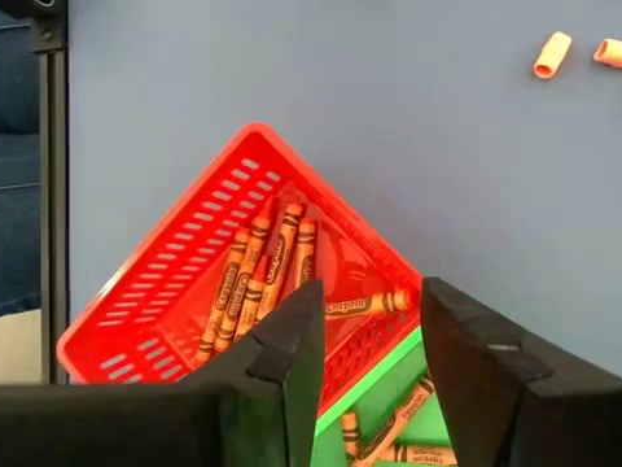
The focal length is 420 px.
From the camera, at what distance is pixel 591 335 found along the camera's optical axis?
7.78 inches

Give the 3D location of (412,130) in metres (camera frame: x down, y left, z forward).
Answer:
(-0.055, -0.055, 0.223)

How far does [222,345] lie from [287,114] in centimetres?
13.7

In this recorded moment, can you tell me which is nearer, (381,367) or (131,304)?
(381,367)

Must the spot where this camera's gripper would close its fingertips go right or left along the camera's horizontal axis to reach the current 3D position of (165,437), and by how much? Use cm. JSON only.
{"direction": "left", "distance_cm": 2.8}

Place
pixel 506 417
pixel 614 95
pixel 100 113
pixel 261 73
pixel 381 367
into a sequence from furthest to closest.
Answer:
pixel 100 113, pixel 261 73, pixel 614 95, pixel 381 367, pixel 506 417

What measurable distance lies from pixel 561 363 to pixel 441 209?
162 mm

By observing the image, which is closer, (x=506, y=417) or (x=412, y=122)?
(x=506, y=417)

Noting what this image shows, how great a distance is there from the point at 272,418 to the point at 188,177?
22.6 centimetres

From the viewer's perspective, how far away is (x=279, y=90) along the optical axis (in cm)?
24.4

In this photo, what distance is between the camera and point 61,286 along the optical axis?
11.04 inches

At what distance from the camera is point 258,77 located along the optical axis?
0.812ft

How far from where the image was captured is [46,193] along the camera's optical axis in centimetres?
28.4

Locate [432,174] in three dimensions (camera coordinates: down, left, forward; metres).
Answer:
(-0.031, -0.064, 0.220)

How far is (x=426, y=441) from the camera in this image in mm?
215

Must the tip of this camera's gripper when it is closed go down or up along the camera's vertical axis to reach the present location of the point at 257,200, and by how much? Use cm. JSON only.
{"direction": "up", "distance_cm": 3.6}

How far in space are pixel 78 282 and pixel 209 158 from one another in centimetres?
12.0

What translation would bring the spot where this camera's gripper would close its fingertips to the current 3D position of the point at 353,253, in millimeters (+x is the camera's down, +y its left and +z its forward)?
(-7, -7, 120)

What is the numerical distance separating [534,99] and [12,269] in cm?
50.3

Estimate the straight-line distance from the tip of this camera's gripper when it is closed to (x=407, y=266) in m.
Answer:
0.063

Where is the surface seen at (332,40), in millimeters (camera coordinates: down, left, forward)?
(-109, -12, 236)

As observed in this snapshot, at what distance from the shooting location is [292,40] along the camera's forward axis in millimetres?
242

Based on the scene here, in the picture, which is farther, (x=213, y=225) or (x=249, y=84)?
(x=249, y=84)

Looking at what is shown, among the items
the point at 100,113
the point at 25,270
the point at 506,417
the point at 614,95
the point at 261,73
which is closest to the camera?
the point at 506,417

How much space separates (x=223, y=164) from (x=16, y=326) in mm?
1228

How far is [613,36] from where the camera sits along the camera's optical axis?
0.647ft

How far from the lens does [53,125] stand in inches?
11.24
